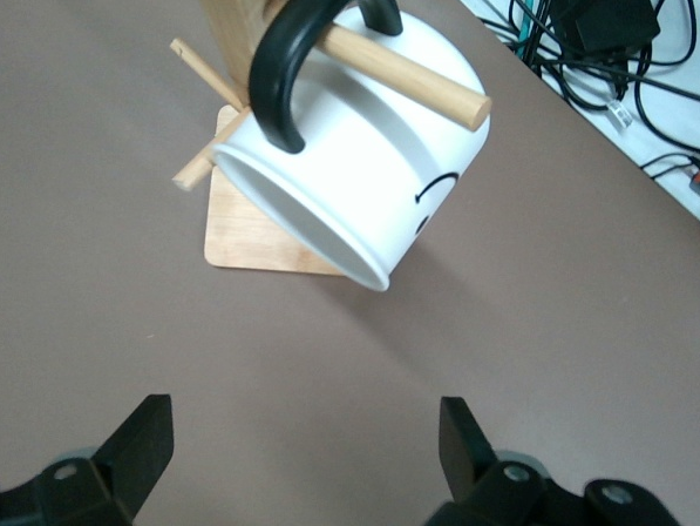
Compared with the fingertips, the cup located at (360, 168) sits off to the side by 2.0 centimetres to the right.
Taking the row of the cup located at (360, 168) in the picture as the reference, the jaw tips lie below it.
